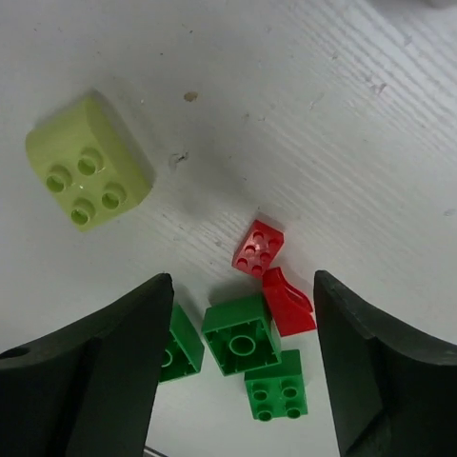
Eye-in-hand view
With the origin at the green brick at x=240, y=332 and x increasing to the right in the image, is the pale yellow-green lego at x=79, y=157's x coordinate negative or positive? negative
Suppose the pale yellow-green lego at x=79, y=157 is to be moved into the red lego at x=290, y=308's column of the photo. Is the needed shift toward the left? no
Trimming the picture strip by strip from its top, does the pale yellow-green lego at x=79, y=157 survive longer than the green brick at x=240, y=332? no
When handing tools across in bottom-to-top image order, which of the pale yellow-green lego at x=79, y=157 or the green brick at x=240, y=332 passes over first? the green brick
